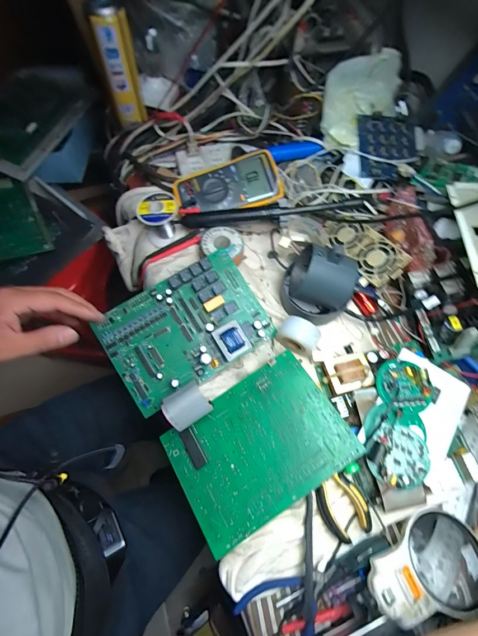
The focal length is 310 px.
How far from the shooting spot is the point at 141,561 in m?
0.470

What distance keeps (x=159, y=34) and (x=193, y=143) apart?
0.775 ft

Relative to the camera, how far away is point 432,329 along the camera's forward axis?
45.1 centimetres

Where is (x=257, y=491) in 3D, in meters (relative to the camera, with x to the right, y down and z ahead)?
(0.023, 0.214, 0.384)

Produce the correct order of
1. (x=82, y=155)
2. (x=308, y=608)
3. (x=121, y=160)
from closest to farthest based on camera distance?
(x=308, y=608) < (x=121, y=160) < (x=82, y=155)

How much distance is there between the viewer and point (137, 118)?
24.72 inches

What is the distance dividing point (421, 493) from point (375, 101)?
61.1 centimetres

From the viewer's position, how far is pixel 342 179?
0.528 meters

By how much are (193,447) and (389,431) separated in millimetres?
249

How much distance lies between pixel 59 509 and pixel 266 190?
54.3 centimetres

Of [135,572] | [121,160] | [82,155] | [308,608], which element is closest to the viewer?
[308,608]

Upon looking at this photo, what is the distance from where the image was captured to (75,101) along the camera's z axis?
705mm

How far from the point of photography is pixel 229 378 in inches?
17.77

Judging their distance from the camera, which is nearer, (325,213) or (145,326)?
(145,326)

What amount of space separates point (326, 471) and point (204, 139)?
0.599 meters

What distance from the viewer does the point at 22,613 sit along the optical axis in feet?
0.923

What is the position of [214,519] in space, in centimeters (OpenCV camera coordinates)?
(-3.0, 24.5, 37.9)

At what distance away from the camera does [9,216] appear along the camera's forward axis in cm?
63.5

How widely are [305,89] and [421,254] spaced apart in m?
0.382

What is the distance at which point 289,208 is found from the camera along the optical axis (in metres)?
0.510

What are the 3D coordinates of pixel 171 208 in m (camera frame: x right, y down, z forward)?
(-0.104, -0.169, 0.482)

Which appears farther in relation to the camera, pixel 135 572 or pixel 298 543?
pixel 135 572

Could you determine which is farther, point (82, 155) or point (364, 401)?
point (82, 155)
